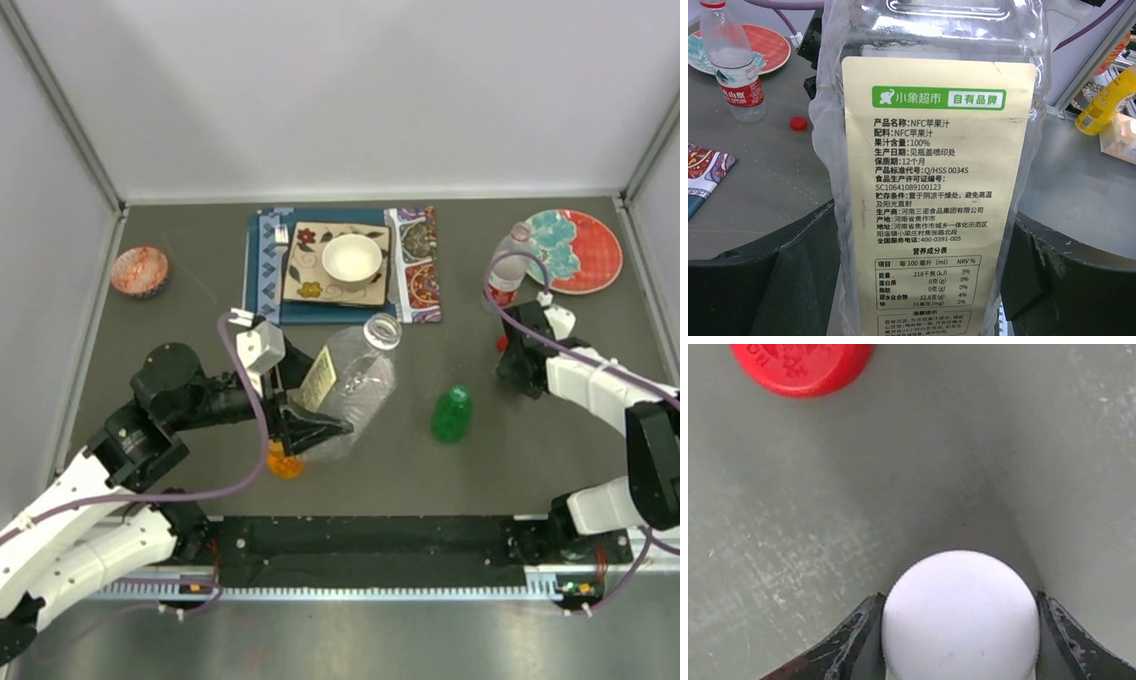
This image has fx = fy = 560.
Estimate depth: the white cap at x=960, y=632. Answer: 12.5 centimeters
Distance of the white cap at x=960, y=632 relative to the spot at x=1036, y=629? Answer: 1.8 centimeters
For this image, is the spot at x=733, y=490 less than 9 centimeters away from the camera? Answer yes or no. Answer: no
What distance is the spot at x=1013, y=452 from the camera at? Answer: 13.7 centimeters
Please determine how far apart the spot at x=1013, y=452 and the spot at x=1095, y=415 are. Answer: 2.2 centimeters
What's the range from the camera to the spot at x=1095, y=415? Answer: 13.0 centimeters
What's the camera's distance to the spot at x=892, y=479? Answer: 14.5 centimeters
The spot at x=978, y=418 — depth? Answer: 13.6 centimeters
